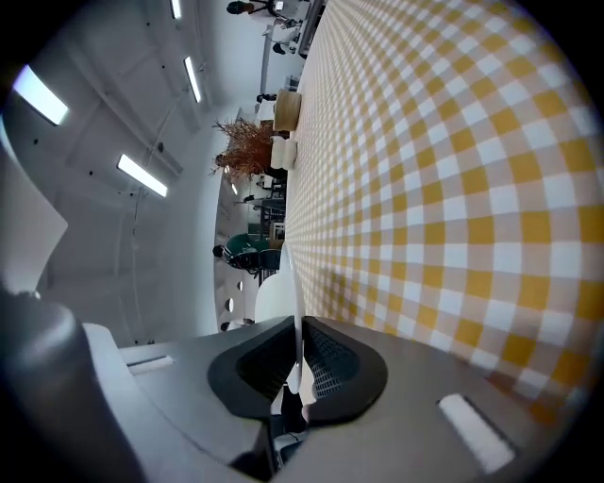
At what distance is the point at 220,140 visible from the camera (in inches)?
130.82

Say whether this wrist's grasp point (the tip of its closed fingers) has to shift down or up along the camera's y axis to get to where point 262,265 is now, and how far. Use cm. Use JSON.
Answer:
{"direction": "down", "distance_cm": 25.0}

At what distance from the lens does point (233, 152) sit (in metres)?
0.363

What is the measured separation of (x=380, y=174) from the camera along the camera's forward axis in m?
0.089

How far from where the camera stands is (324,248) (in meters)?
0.194

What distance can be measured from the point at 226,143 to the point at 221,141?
0.579 feet

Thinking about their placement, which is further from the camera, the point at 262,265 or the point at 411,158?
the point at 262,265

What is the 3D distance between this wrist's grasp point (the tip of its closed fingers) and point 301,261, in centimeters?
21.9

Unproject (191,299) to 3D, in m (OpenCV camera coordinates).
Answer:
(-2.715, 1.359, 2.832)

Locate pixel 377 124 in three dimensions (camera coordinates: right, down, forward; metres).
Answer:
(0.059, -0.095, 0.085)

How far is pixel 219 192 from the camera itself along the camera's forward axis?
3.260 meters

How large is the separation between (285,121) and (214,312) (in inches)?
153.20

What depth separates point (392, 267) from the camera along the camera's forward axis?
0.080 m

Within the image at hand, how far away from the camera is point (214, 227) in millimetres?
3166

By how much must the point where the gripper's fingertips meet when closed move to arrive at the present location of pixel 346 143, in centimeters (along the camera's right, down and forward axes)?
(5.5, -16.1, 2.4)

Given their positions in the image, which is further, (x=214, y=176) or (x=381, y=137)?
(x=214, y=176)

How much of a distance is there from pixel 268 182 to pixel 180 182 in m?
2.466

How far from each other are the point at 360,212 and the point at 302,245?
0.213 m

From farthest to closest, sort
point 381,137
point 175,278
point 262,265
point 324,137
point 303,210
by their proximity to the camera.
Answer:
point 175,278, point 262,265, point 303,210, point 324,137, point 381,137

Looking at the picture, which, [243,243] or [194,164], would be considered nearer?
[243,243]

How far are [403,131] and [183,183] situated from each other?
465.3 centimetres

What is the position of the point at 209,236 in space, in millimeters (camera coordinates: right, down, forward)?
(-2251, -188, 3121)

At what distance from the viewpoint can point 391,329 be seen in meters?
0.074

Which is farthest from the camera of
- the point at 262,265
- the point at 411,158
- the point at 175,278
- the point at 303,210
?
the point at 175,278

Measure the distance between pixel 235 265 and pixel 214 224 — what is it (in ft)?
6.380

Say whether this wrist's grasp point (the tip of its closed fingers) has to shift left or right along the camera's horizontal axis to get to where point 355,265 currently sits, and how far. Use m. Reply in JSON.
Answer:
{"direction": "right", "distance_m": 0.054}

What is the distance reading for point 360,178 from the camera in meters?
0.113
